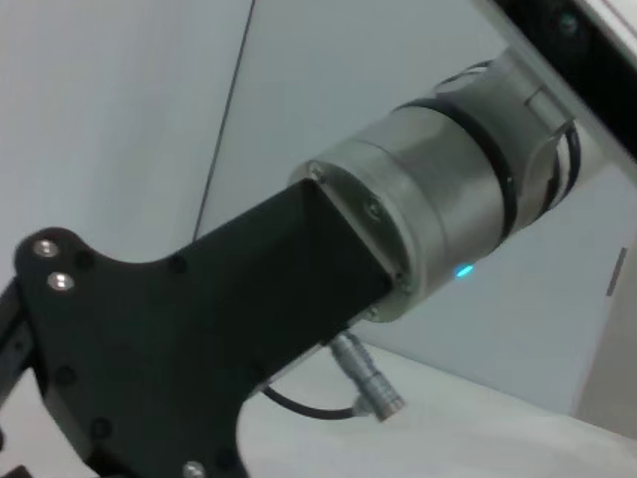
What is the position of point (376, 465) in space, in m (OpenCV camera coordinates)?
(0.035, 0.136, 0.546)

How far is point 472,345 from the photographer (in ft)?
2.661

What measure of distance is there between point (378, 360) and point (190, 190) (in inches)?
9.21

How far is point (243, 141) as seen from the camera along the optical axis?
86.3 centimetres

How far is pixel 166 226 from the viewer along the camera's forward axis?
82.3cm

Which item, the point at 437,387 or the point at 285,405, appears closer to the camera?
the point at 285,405

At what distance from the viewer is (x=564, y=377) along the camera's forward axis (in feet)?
2.596

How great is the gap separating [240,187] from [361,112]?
0.452 feet

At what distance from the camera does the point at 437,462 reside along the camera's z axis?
1.908ft

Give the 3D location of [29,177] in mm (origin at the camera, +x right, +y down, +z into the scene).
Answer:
(-197, -42, 617)

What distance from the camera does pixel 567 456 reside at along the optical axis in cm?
67.2

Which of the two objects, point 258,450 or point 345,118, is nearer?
point 258,450

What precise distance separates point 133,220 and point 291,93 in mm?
194

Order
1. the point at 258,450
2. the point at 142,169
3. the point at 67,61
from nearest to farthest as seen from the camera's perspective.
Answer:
the point at 258,450
the point at 67,61
the point at 142,169

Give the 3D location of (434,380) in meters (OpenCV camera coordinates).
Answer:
(0.100, 0.122, 0.784)

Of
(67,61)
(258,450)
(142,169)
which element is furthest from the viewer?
(142,169)

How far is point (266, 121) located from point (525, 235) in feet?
0.852

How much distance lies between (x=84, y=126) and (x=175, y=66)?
12.0cm

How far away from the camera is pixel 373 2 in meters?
0.816

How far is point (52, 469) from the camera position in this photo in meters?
0.426

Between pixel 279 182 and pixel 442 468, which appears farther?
pixel 279 182

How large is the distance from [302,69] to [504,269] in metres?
0.259

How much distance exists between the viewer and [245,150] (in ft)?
2.833
